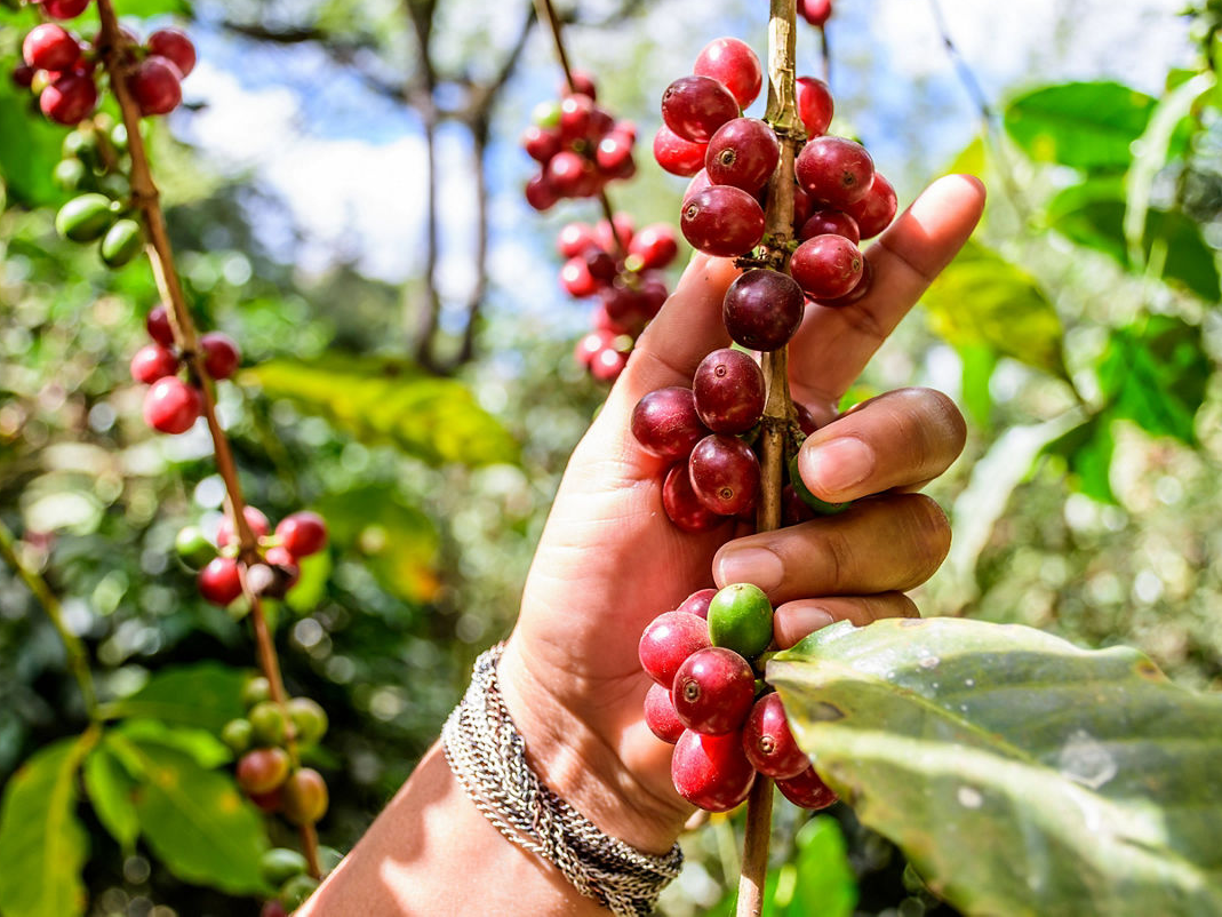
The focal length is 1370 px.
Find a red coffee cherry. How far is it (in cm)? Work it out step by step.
Location: (712, 771)
Edges: (678, 739), (744, 798)
Size in pixels = √((744 − 678)² + (798 − 739)²) = 89 px
True size ≈ 1.6 cm
Depth = focal length × true size / size in pixels = 1370 × 1.6 / 89 = 24.6 cm
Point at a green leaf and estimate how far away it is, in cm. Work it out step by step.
Location: (390, 406)
Edges: (249, 368), (519, 447)
Size in pixels = √((519 − 249)² + (447 − 368)²) = 281 px
True size ≈ 10.5 cm
Depth = focal length × true size / size in pixels = 1370 × 10.5 / 281 = 51.2 cm
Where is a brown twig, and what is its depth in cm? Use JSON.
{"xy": [193, 357], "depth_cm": 38.6}
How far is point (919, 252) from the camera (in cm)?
33.6
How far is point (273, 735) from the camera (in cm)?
40.5
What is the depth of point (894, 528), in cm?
30.5
